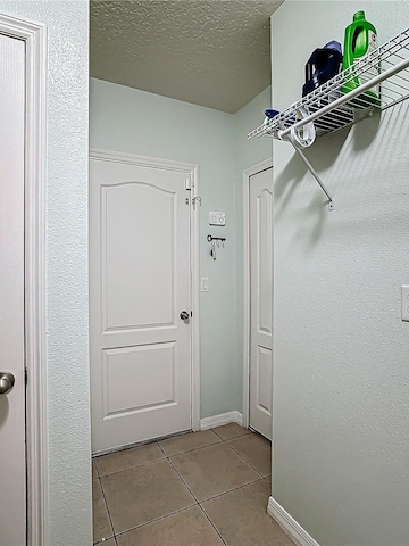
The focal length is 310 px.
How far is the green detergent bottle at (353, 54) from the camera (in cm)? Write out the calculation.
Edge pixels: (357, 10), (361, 107)
Actual size: about 32.1 cm
Size in pixels = sqrt((361 - 357)^2 + (107 - 10)^2) = 97 px
Depth = focal length * actual size / size in pixels = 310 * 32.1 / 97 = 102.6 cm
